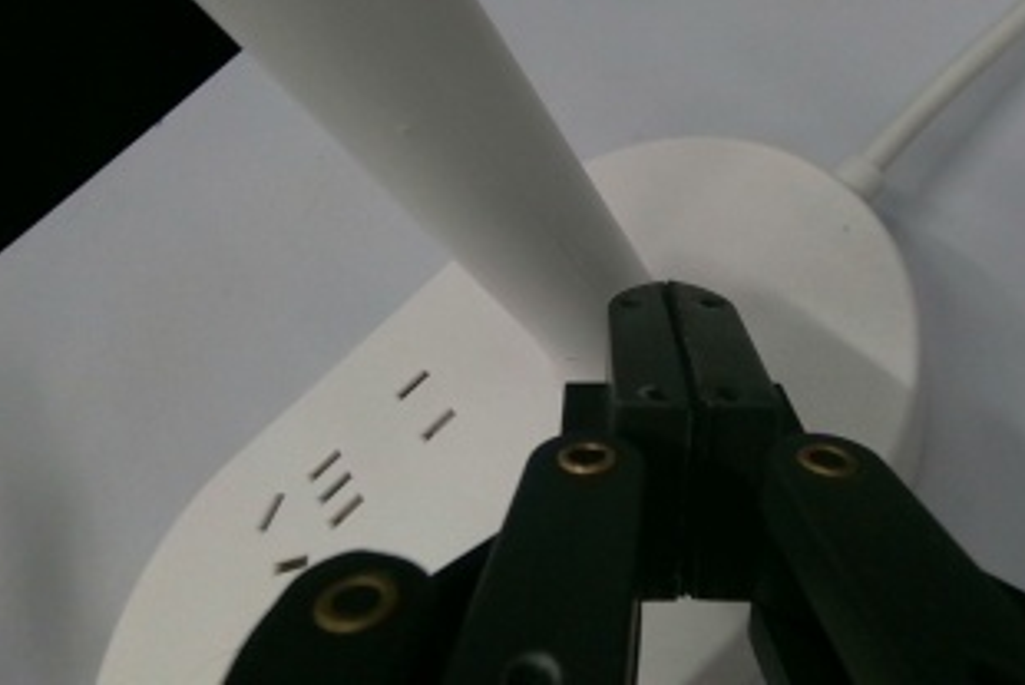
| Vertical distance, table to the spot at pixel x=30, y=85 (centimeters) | 2.9 |
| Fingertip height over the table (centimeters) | 4.7 |
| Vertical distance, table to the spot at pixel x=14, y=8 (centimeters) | 5.5 |
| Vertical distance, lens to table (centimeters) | 14.1 |
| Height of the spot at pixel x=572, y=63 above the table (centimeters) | 0.0 |
